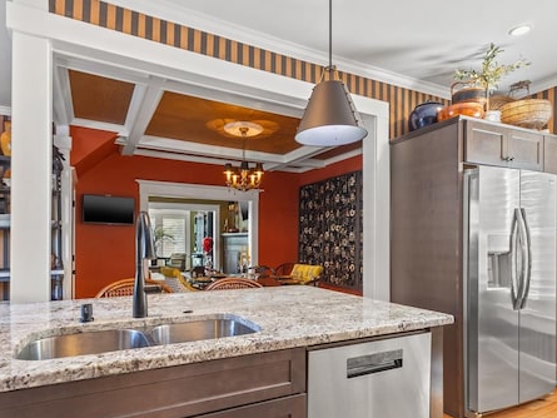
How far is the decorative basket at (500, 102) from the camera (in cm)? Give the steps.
Edges: (487, 101), (514, 99)
Physical span ~ 24.9 cm
Span in pixels = sqrt((514 - 487)**2 + (101 - 99)**2) = 27 px
Focal length ~ 370 px
Depth = focal length * physical span / span in pixels = 370 * 24.9 / 27 = 341.2 cm
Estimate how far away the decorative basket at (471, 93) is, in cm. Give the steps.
Edges: (451, 93), (486, 92)
Physical span ~ 27.4 cm
Span in pixels = sqrt((486 - 451)**2 + (93 - 92)**2) = 35 px
Depth = focal length * physical span / span in pixels = 370 * 27.4 / 35 = 289.7 cm
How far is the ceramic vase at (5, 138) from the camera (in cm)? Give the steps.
Edges: (6, 120), (6, 156)
Physical span ~ 34.9 cm
Span in pixels = 156 - 120 = 36 px
Depth = focal length * physical span / span in pixels = 370 * 34.9 / 36 = 358.7 cm
